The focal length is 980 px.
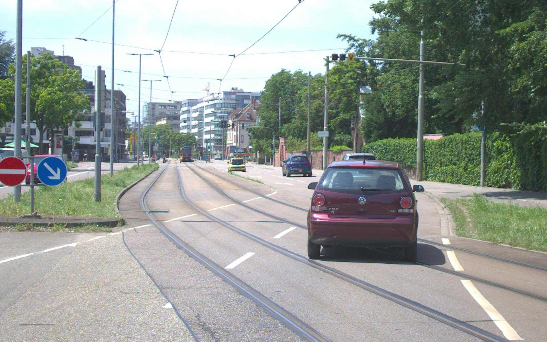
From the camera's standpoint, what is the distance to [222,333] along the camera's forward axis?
8318 mm

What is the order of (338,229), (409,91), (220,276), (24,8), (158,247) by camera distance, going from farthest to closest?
(409,91) > (24,8) > (158,247) > (338,229) > (220,276)

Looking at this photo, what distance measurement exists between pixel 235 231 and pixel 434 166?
36501 millimetres

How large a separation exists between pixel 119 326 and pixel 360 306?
259 cm

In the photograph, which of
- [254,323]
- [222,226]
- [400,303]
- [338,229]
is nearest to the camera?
[254,323]

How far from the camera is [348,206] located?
44.1 feet

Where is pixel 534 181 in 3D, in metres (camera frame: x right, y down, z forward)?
(10.39, 0.55, 38.62)

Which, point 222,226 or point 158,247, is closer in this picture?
point 158,247

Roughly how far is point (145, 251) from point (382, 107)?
181ft

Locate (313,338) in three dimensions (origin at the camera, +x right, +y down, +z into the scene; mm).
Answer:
(352, 1418, 8137)

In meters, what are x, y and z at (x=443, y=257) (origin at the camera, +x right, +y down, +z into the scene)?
(2.62, 1.37, 14.91)

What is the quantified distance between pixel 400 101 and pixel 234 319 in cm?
5805

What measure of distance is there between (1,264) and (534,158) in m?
29.4

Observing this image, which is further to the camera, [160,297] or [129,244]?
[129,244]

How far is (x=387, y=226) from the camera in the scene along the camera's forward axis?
13.4 meters

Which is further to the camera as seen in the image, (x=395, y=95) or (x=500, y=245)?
(x=395, y=95)

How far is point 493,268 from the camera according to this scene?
44.3 feet

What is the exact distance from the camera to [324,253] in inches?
551

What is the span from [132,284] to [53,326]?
2761 millimetres

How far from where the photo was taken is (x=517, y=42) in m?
34.9

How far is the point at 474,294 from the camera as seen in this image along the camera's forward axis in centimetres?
1078

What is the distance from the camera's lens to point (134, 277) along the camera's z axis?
11.9m

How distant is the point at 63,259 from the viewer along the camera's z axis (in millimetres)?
13748
